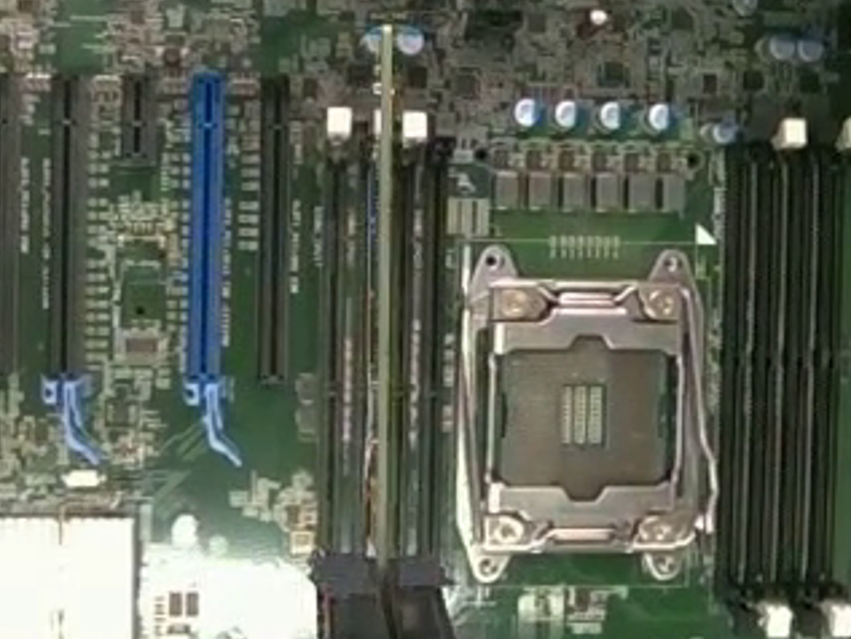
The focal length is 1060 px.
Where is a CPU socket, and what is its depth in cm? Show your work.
Location: (586, 457)
Edges: (585, 280), (585, 549)
Span in pixels = 549 - 280 = 269 px
Actual span ~ 8.2 cm
Distance from the camera = focal length * actual span / span in pixels = 1060 * 8.2 / 269 = 32.3 cm
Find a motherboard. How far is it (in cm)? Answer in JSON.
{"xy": [245, 259], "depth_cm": 32.0}
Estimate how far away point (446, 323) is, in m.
0.32
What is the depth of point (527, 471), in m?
0.32
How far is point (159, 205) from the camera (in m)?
0.32
